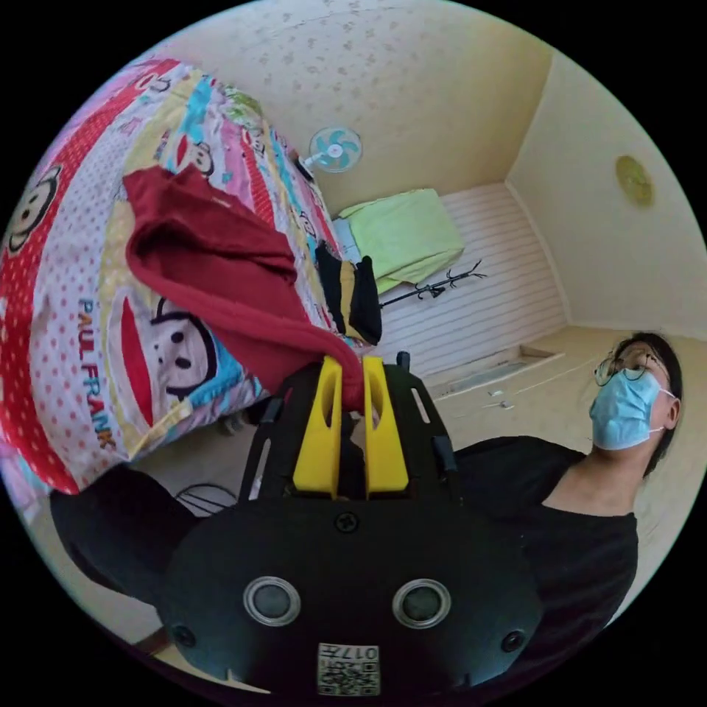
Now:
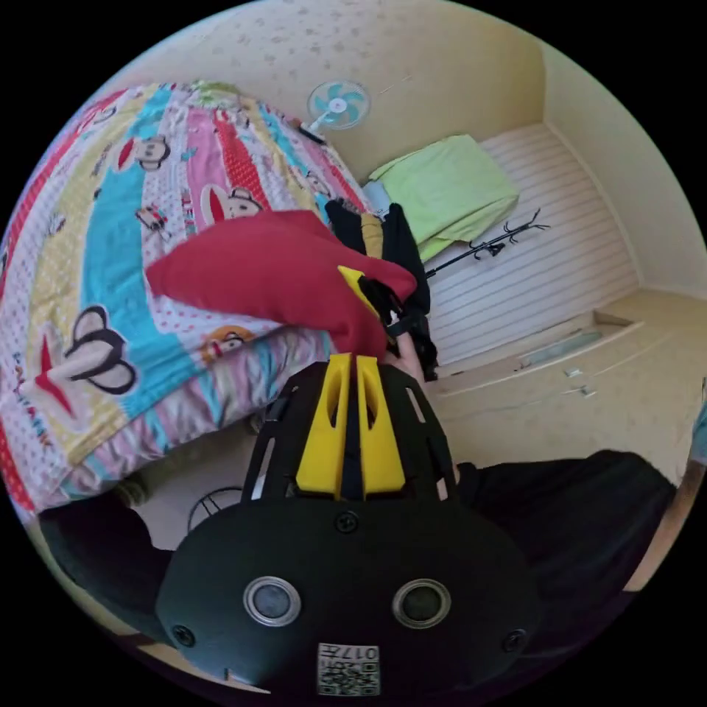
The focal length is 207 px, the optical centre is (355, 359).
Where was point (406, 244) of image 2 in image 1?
[369, 286]
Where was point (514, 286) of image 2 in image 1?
[449, 323]
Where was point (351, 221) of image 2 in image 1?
[333, 265]
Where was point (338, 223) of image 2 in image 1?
[323, 266]
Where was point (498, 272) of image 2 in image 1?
[437, 310]
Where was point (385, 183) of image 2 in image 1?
[352, 222]
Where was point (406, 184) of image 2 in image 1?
[370, 227]
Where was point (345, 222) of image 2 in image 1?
[328, 266]
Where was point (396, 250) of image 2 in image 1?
[362, 290]
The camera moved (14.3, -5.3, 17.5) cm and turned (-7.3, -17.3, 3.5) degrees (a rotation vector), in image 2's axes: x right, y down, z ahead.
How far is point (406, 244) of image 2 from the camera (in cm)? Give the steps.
In image 1: (369, 286)
Lens distortion: too large to triangulate
Depth by eye: about 62.5 cm
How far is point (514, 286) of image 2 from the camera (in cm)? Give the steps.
In image 1: (449, 323)
Lens distortion: too large to triangulate
Depth by eye: about 177.4 cm
